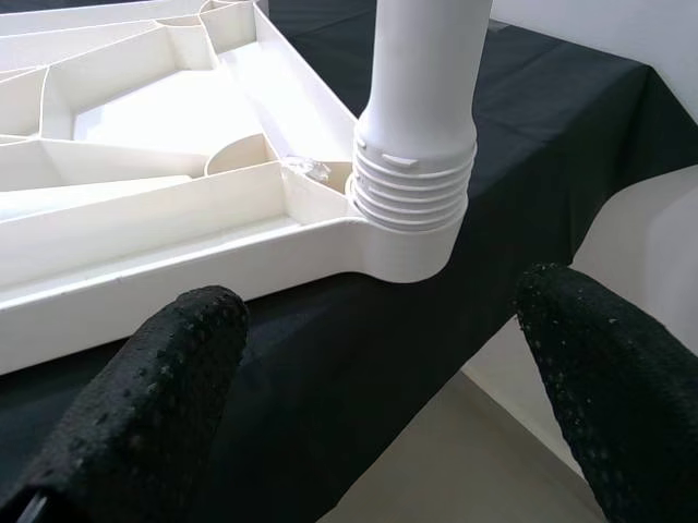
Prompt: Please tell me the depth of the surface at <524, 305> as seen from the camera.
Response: The surface at <524, 305> sits about 9.8 cm away.

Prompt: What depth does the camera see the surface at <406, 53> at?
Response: It's about 14.4 cm away.

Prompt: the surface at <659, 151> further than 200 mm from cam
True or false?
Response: true

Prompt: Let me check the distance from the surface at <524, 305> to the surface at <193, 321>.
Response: Just about 6.9 cm.

